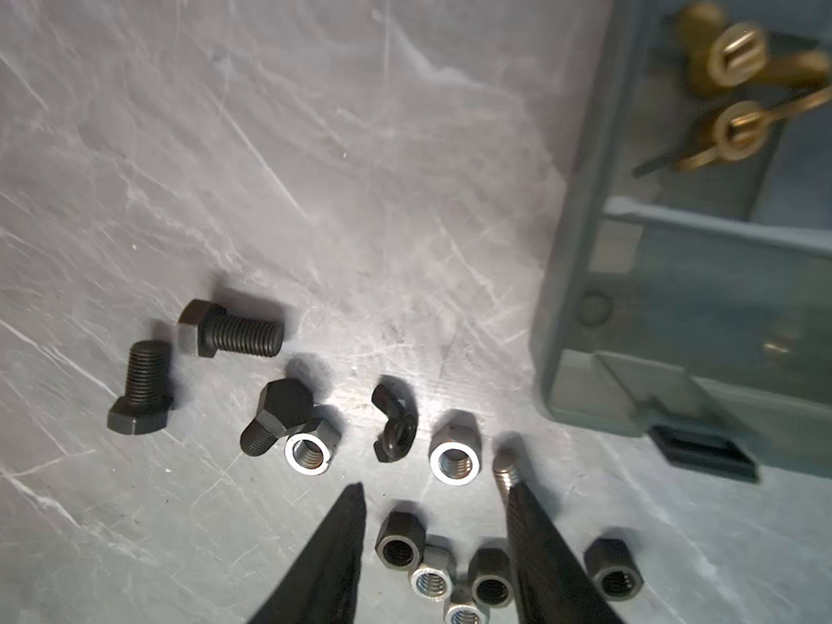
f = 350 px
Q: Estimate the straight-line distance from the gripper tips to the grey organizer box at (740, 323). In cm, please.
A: 14.5 cm
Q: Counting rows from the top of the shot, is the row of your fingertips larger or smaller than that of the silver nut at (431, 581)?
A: smaller
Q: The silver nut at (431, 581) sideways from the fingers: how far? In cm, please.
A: left by 0.4 cm
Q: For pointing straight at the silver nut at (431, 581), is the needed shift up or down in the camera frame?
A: down
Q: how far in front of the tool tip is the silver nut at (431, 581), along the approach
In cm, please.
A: 4.8 cm
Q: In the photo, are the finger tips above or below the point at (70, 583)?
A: above
